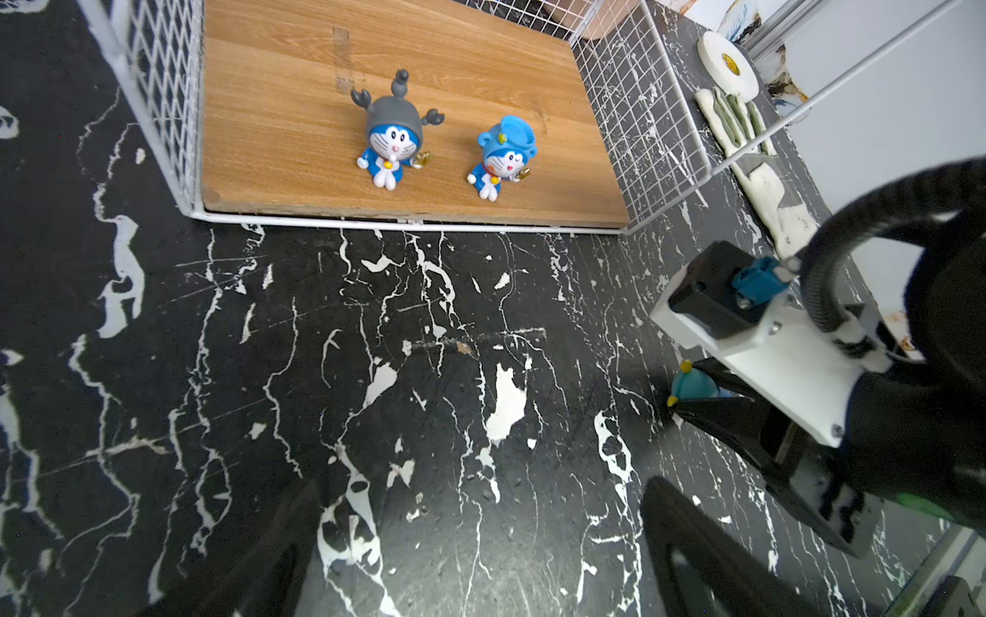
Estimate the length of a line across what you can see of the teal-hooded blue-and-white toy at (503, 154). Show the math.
True size ≈ 4.8 cm
Opposite edges: (469, 182), (533, 131)
Size in the image = sqrt((533 - 469)^2 + (182 - 131)^2) = 82 px
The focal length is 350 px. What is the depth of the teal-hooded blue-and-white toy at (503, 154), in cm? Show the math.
Distance from the camera = focal length * true size / size in the image = 350 * 4.8 / 82 = 20.5 cm
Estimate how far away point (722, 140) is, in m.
0.44
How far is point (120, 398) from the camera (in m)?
0.14
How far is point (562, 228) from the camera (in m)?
0.27
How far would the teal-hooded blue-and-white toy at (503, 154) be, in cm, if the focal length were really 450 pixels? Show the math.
Distance from the camera = focal length * true size / size in the image = 450 * 4.8 / 82 = 26.3 cm
